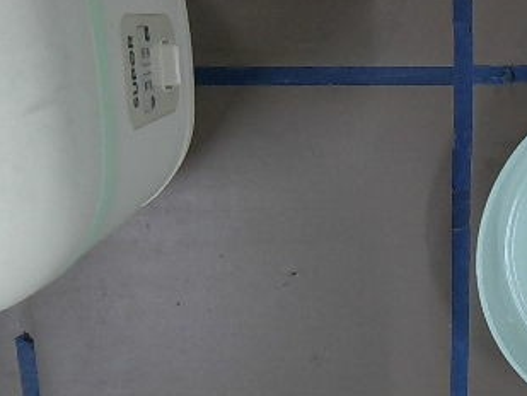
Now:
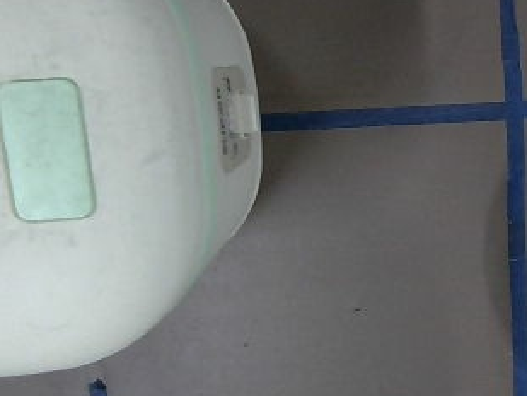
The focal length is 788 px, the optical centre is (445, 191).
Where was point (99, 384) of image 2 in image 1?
[26, 337]
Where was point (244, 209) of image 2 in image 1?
[171, 165]
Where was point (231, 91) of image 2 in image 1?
[149, 40]
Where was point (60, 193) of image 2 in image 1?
out of view
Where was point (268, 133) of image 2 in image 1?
[204, 88]
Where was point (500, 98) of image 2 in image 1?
[449, 62]
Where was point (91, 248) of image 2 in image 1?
out of view
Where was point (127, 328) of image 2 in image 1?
[13, 286]
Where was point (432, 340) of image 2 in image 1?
[369, 308]
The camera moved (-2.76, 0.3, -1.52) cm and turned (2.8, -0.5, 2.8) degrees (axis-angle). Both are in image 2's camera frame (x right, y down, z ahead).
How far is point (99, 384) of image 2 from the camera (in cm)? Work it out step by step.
Match in image 1: (26, 337)
Lens distortion: small
Without the rotation = (26, 337) rotated by (-2.8, 0.5, -2.8) degrees = (39, 397)
Disparity in x = 39 - 99 = -60 px
Pixels from centre = 39 - 445 = -406 px
Depth = (focal length * move right - pixels from centre * move ahead) / disparity = (788 * (-2.76) - (-406) * (-1.52)) / (-60) = (-2174.88 - 617.12) / (-60) = -2792 / (-60) = 46.5 cm
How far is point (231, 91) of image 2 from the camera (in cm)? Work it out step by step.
Match in image 1: (149, 40)
Lens distortion: small
Without the rotation = (149, 40) rotated by (-2.8, 0.5, -2.8) degrees = (153, 94)
Disparity in x = 153 - 231 = -78 px
Pixels from centre = 153 - 445 = -292 px
Depth = (focal length * move right - pixels from centre * move ahead) / disparity = (788 * (-2.76) - (-292) * (-1.52)) / (-78) = (-2174.88 - 443.84) / (-78) = -2618.72 / (-78) = 33.6 cm
